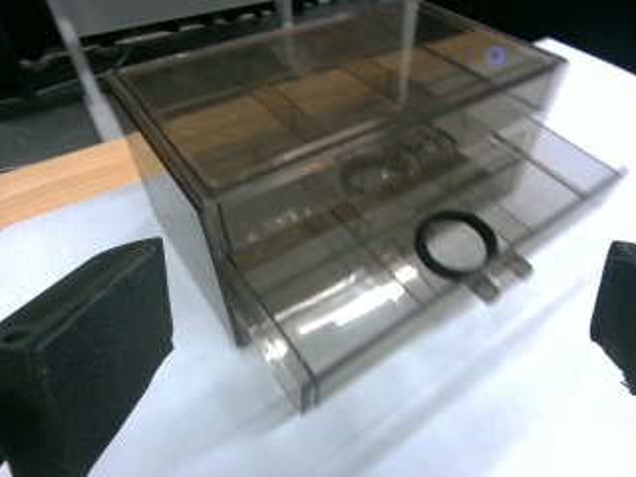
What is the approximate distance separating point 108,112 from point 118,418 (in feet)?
5.500

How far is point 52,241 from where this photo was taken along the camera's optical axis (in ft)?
0.967

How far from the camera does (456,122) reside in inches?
8.76

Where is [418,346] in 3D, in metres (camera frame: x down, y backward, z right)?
(0.061, -0.238, 0.056)

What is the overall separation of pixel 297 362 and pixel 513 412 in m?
0.121

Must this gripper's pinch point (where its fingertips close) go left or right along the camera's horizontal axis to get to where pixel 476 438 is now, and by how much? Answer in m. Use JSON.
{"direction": "right", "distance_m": 0.061}

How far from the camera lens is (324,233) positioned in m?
0.222

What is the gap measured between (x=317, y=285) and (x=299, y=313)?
21 mm

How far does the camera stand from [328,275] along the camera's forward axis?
0.264 meters

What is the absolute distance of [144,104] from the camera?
0.705 ft

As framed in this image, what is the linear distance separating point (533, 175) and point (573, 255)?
6.0 centimetres

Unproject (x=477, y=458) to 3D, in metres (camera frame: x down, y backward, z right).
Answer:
(0.104, -0.199, 0.076)

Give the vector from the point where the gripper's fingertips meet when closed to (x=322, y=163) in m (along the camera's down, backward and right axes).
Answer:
(-0.040, -0.074, -0.013)

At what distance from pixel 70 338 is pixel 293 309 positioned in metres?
0.193

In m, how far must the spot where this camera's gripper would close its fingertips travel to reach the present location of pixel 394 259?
0.163

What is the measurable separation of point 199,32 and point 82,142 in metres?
0.877

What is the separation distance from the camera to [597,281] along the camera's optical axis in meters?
0.266

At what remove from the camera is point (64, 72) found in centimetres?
179.9

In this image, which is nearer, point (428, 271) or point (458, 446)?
point (458, 446)

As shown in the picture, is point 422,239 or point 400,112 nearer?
point 400,112

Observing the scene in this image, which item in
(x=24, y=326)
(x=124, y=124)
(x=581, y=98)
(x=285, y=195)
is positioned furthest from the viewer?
(x=581, y=98)

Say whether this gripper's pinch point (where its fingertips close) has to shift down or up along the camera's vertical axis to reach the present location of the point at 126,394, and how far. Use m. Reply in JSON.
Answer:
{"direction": "down", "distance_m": 0.020}

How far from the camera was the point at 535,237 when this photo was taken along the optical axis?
21.4 centimetres

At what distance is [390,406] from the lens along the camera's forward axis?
21.6 centimetres

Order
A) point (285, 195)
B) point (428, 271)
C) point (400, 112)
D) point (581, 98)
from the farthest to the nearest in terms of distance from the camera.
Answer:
1. point (581, 98)
2. point (428, 271)
3. point (400, 112)
4. point (285, 195)

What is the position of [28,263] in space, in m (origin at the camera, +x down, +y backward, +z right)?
(0.016, -0.282, -0.183)

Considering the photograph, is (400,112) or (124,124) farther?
(124,124)
